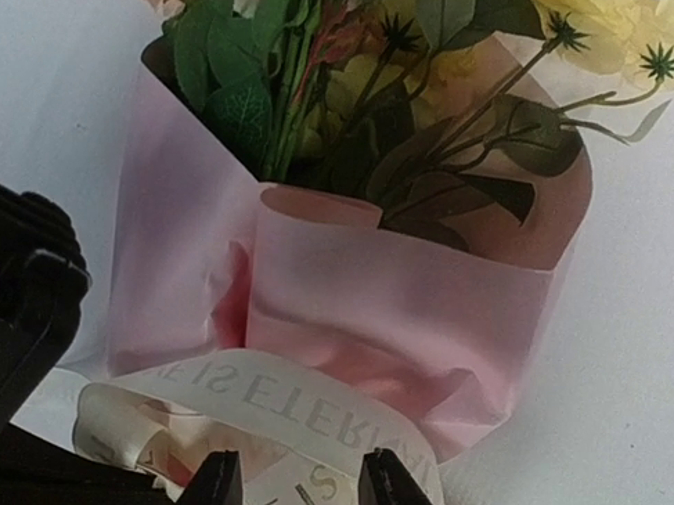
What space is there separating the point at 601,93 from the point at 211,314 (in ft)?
0.722

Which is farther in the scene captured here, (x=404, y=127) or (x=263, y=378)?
(x=404, y=127)

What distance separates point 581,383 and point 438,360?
0.423ft

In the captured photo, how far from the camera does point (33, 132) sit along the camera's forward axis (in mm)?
229

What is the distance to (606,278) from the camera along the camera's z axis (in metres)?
0.211

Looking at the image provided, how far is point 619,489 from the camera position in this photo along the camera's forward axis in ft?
0.661

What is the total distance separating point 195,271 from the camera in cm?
14.0

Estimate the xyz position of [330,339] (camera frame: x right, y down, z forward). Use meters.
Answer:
(-0.002, 0.025, 0.133)

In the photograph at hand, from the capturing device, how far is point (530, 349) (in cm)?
10.8

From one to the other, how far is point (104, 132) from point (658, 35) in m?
0.285

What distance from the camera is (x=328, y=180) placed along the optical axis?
180 millimetres

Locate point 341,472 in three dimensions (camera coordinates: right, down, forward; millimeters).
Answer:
(2, 55, 110)

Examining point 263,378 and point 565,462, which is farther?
point 565,462

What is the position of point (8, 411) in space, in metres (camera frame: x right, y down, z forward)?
(-0.055, 0.028, 0.065)

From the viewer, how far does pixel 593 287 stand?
211 mm

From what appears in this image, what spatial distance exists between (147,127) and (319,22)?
0.073 meters

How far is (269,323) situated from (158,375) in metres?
0.036

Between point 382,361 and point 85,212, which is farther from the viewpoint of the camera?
point 85,212

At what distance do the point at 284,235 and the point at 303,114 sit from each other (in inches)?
2.82

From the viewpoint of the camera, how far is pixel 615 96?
21.7cm

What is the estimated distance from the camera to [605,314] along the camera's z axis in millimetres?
209

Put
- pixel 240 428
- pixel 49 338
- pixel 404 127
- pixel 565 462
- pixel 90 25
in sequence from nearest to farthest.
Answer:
pixel 49 338 < pixel 240 428 < pixel 404 127 < pixel 565 462 < pixel 90 25

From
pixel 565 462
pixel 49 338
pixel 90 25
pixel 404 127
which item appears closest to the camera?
pixel 49 338
